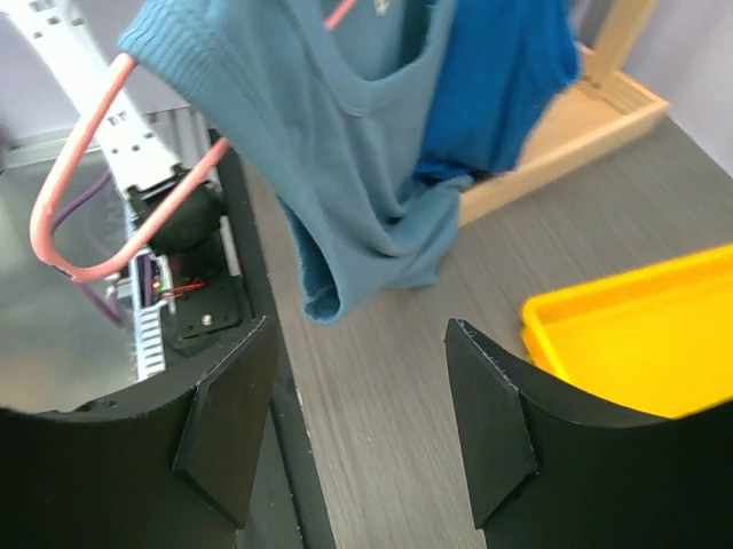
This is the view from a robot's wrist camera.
**Is the separation between the brighter blue garment at [512, 52] and the tool tip below 0.79 m? True or false?**
true

